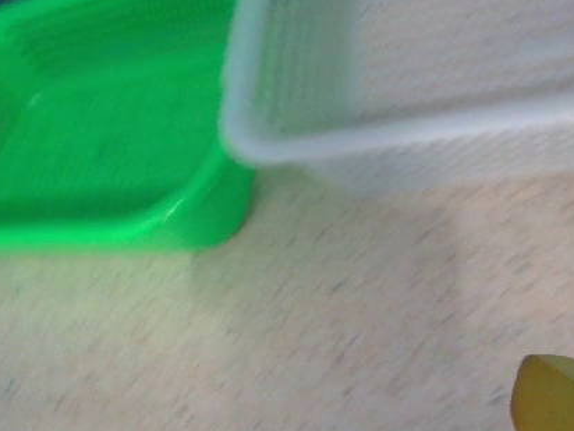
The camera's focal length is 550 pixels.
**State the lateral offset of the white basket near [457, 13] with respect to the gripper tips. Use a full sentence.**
The lateral move that lines the hand up with the white basket near [457, 13] is 15.8 centimetres to the right.

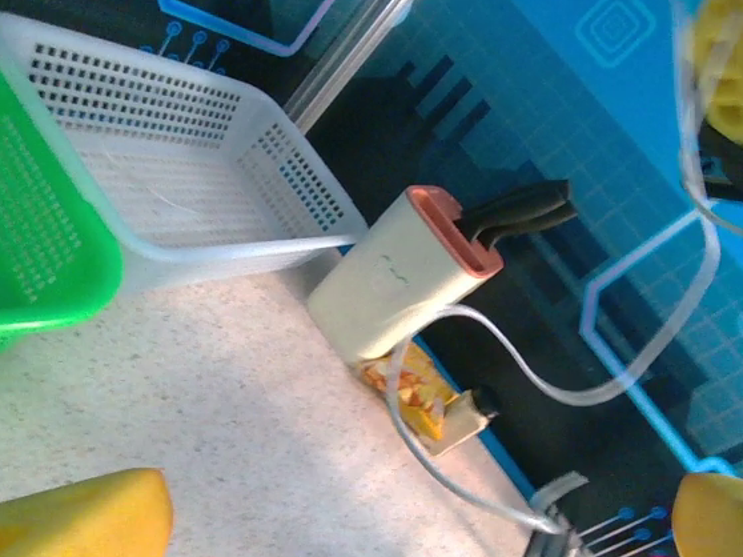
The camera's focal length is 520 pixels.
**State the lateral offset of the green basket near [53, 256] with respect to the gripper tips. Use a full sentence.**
The lateral move that lines the hand up with the green basket near [53, 256] is 27.1 centimetres to the left.

